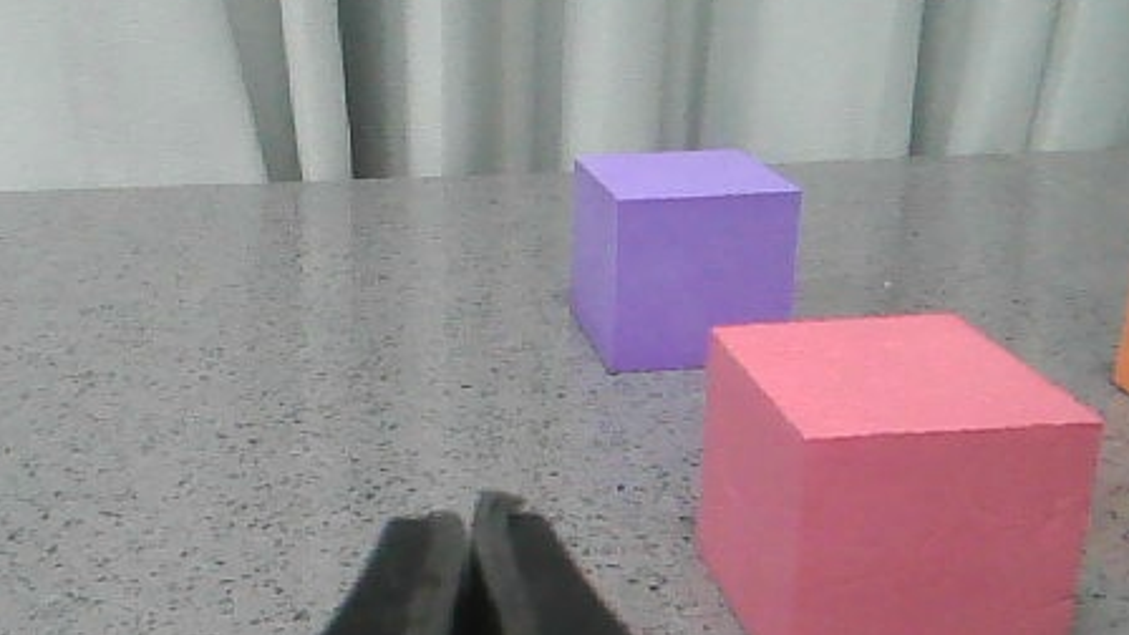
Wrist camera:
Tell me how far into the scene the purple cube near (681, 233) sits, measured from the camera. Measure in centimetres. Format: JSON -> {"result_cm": 39.3}
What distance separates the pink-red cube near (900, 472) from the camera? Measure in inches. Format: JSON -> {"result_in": 9.3}
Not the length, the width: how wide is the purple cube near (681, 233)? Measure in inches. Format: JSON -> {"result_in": 3.1}
